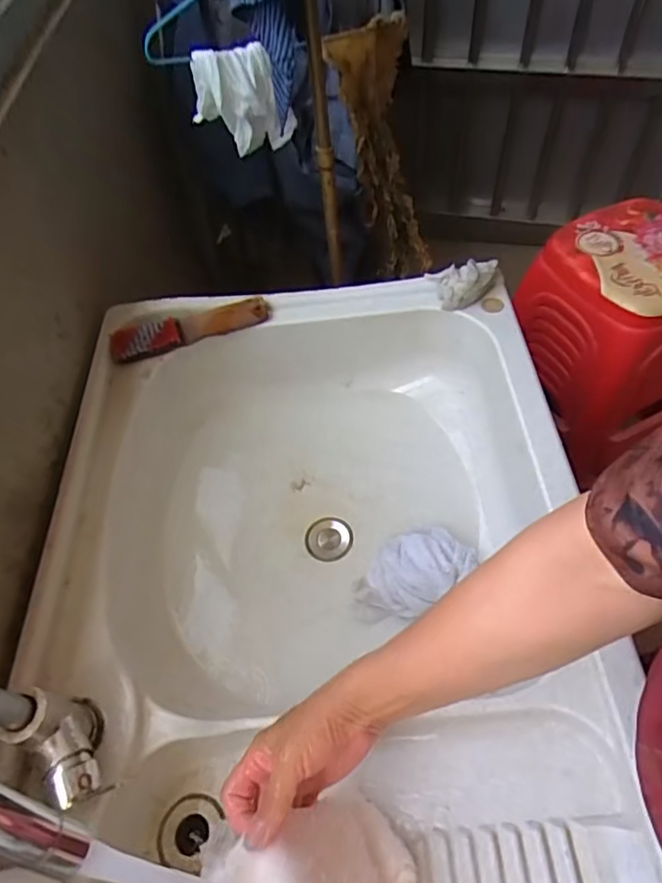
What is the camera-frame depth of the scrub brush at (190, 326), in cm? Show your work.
Opposite edges: (109, 347), (270, 305)
Actual size parallel to the image plane ≈ 23.0 cm
Size in the image = √((270 − 109)² + (347 − 305)²) = 166 px
Focal length ≈ 580 px
Distance from the camera = focal length × actual size / size in the image = 580 × 23.0 / 166 = 80.4 cm
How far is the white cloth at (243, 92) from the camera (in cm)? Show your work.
Opposite edges: (243, 46), (243, 157)
Actual size parallel to the image plane ≈ 15.5 cm
Size in the image = 157 − 46 = 111 px
Distance from the camera = focal length × actual size / size in the image = 580 × 15.5 / 111 = 81.0 cm
